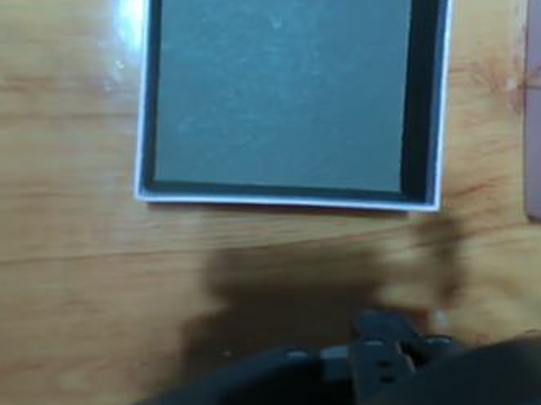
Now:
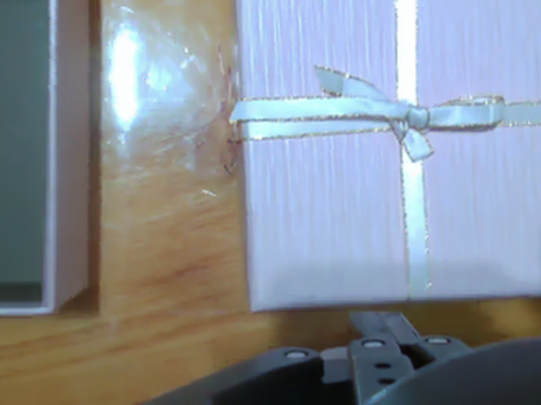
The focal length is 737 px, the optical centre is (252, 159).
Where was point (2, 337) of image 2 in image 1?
[332, 231]
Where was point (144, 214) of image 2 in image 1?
[447, 142]
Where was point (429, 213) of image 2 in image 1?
out of view
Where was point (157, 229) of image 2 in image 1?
[457, 154]
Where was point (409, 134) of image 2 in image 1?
out of view
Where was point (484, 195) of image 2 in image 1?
out of view
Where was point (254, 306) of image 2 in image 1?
out of view
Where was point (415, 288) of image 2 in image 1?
out of view
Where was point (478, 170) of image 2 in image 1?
out of view
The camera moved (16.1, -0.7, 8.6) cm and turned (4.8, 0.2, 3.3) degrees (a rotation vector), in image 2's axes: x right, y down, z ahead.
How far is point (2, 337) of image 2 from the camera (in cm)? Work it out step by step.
Match in image 1: (332, 231)
Lens distortion: small
With the camera's turn undone = (332, 231) rotated by (-4.8, -0.2, -3.3) degrees = (336, 289)
Disparity in x = 336 - 2 = 334 px
Pixels from centre = 336 - 252 = 84 px
Depth = (focal length * move right - pixels from centre * move ahead) / disparity = (737 * 16.1 - 84 * 8.6) / 334 = (11865.7 - 722.4) / 334 = 11143.3 / 334 = 33.4 cm
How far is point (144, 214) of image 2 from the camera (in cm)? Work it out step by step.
Match in image 1: (447, 142)
Lens distortion: small
With the camera's turn undone = (447, 142) rotated by (-4.8, -0.2, -3.3) degrees = (445, 193)
Disparity in x = 445 - 144 = 301 px
Pixels from centre = 445 - 252 = 193 px
Depth = (focal length * move right - pixels from centre * move ahead) / disparity = (737 * 16.1 - 193 * 8.6) / 301 = (11865.7 - 1659.8) / 301 = 10205.9 / 301 = 33.9 cm
